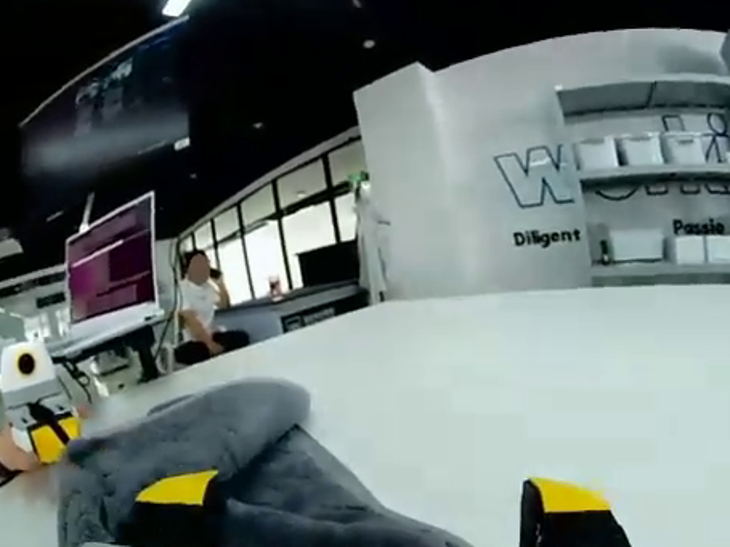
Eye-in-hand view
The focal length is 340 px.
point column 565, row 522 or point column 599, row 127 farther away:
point column 599, row 127
measured depth of point column 125, row 313:
549 millimetres
estimated depth of point column 578, row 347:
383 millimetres
straight-line distance point column 578, row 347 to point column 637, row 403:
181 millimetres
point column 637, row 403 observed depth:
208 millimetres
point column 321, row 316 camera distance:
2593 millimetres
range to point column 575, row 207:
2143 millimetres
